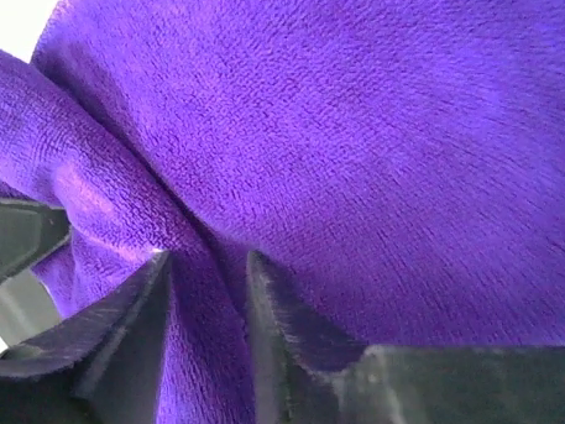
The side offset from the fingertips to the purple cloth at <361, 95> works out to 3.6 cm to the right.
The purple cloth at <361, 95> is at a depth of 10.9 cm.
